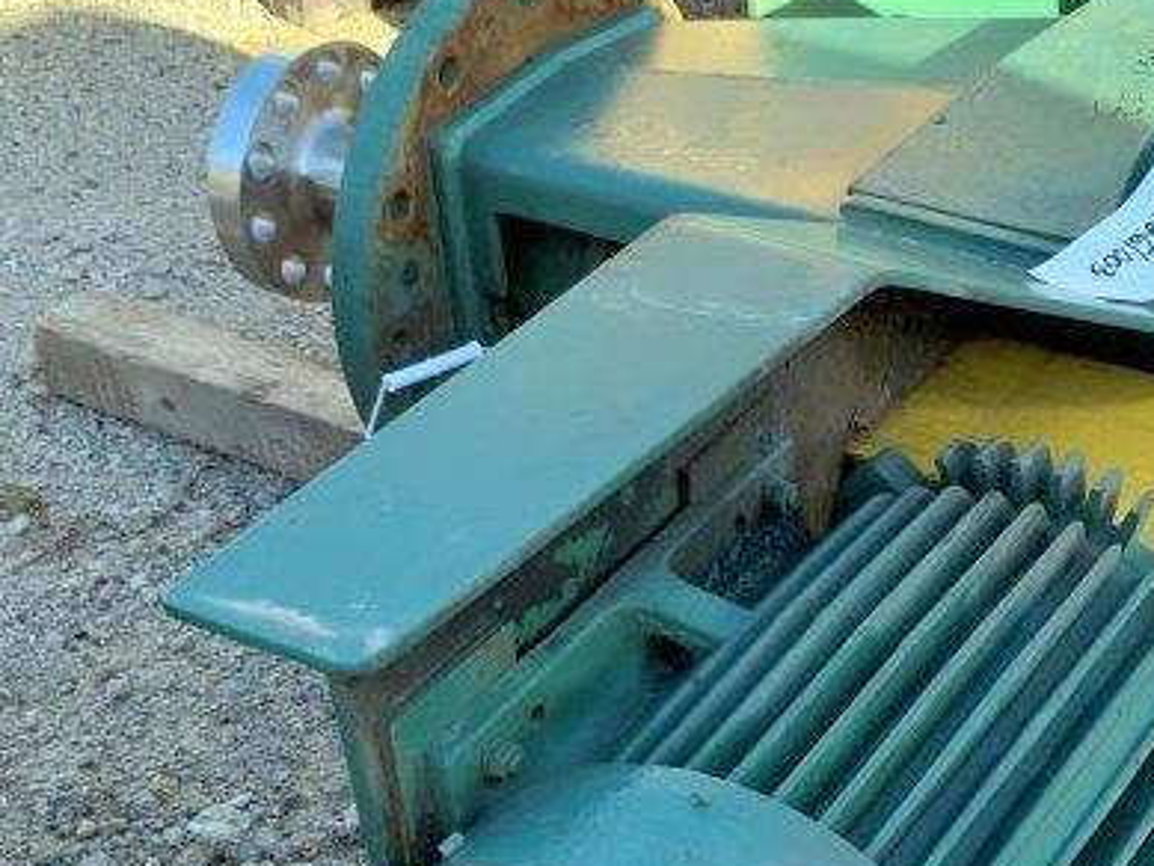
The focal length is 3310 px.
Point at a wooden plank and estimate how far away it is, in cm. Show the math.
Pixel: (197, 384)
Edge pixels: (37, 327), (360, 440)
Size in pixels = √((360 − 37)² + (440 − 327)²) = 342 px
Actual size ≈ 26.0 cm
Distance = focal length × actual size / size in pixels = 3310 × 26.0 / 342 = 251.6 cm
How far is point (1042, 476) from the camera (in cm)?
163.6
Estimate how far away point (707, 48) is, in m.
1.92
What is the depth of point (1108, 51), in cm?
184.4
